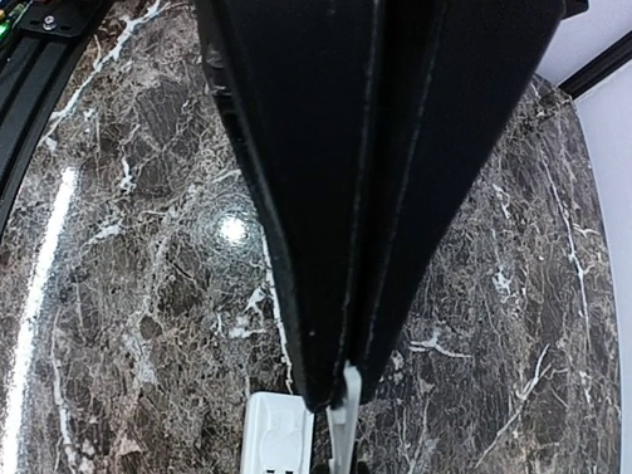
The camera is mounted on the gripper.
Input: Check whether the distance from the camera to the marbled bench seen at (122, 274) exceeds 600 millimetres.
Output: Nope.
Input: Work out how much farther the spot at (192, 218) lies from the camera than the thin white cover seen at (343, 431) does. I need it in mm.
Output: Roughly 248 millimetres.
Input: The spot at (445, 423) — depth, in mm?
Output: Roughly 342 millimetres.
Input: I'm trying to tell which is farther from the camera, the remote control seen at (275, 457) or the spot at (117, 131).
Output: The spot at (117, 131).
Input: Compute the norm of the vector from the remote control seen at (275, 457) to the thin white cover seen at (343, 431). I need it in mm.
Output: Roughly 220 millimetres.
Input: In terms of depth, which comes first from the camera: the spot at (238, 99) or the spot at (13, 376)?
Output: The spot at (238, 99).
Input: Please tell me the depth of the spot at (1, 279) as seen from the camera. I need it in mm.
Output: Roughly 252 millimetres.
